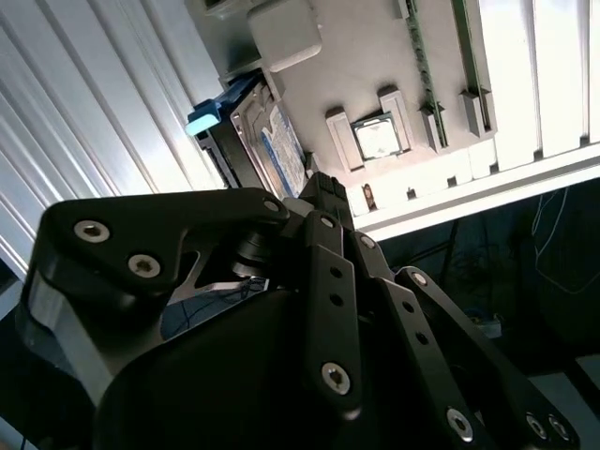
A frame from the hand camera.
The scene depth at the surface at (469, 97) is two hundred ninety-eight millimetres.
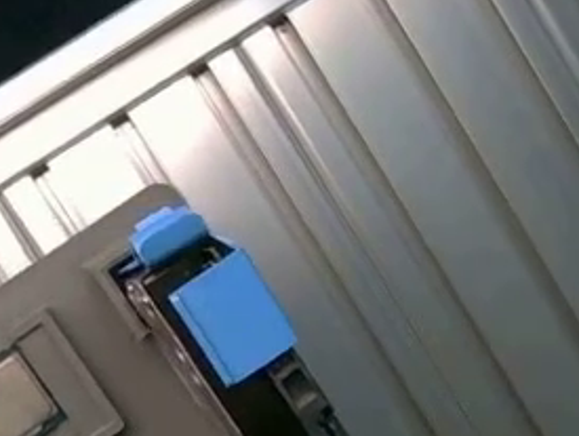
The scene depth at the processor chip at (9, 401) is three hundred fifteen millimetres.
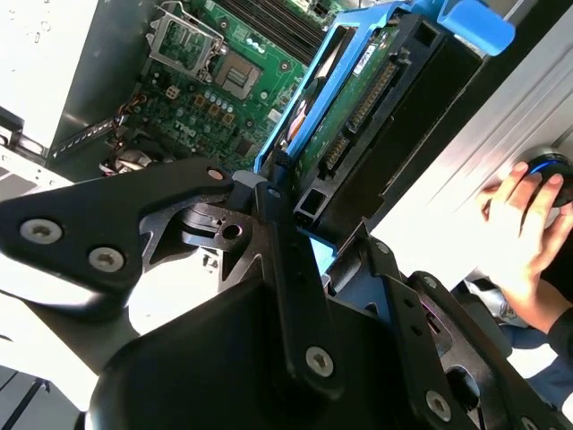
The scene depth at the disk at (363, 102) is one hundred thirteen millimetres.
